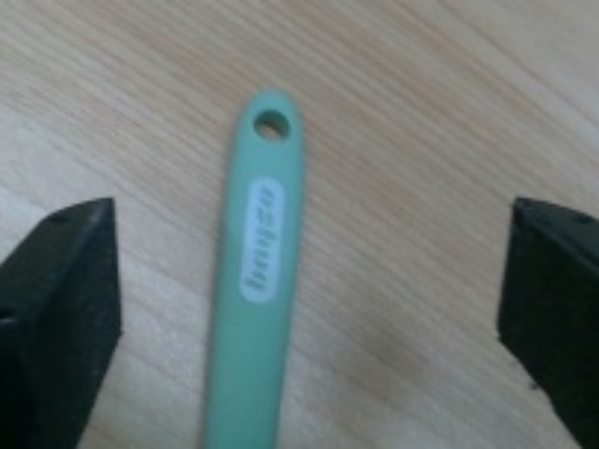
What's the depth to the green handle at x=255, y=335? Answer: It's about 11.7 cm away.
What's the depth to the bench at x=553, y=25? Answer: It's about 16.4 cm away.
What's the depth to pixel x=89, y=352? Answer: It's about 8.1 cm away.
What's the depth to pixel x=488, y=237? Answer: It's about 14.1 cm away.
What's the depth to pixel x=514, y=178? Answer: It's about 14.7 cm away.
